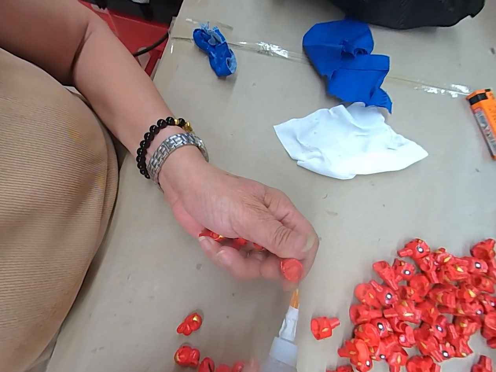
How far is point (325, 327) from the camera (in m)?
0.206
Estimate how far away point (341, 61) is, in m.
0.248
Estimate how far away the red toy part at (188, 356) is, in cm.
20.6
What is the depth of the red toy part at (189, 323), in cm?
21.3
